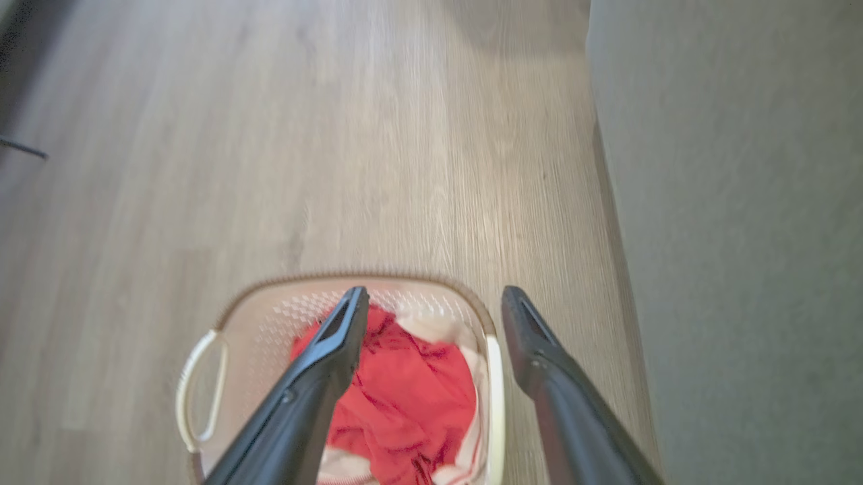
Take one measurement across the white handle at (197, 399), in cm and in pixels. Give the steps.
Real size ≈ 11.2 cm
Endpoints: (188, 449), (211, 330)
Apparent size = √((211 − 188)² + (449 − 330)²) = 121 px
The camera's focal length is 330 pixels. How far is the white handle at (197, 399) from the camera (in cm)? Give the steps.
Distance = focal length × real size ÷ apparent size = 330 × 11.2 ÷ 121 = 30.5 cm
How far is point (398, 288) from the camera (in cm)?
34.9
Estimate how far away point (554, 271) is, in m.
0.43
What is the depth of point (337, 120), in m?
0.61
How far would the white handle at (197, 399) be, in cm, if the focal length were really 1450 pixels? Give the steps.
Distance = focal length × real size ÷ apparent size = 1450 × 11.2 ÷ 121 = 134.2 cm
